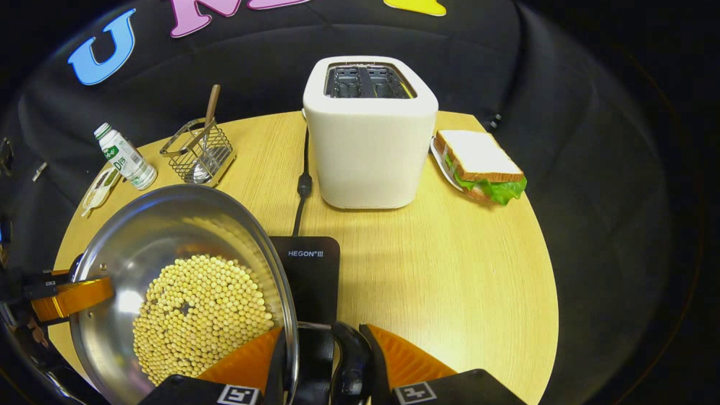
The 3D distance between the black induction cooktop near [311, 273] and the white toaster near [369, 142] comes to 0.142 m.
The camera is separated from the black induction cooktop near [311, 273] by 0.199 m.
Seen from the camera, the white toaster near [369, 142] lies at a depth of 0.200 m.
The estimated depth of pixel [454, 71] from the camera is 0.522 m.
The image puts pixel [380, 151] at a depth of 0.209 m.
The camera sees pixel [202, 126] at a depth of 0.557 m.
The camera sees pixel [435, 304] at a depth of 0.223 m.
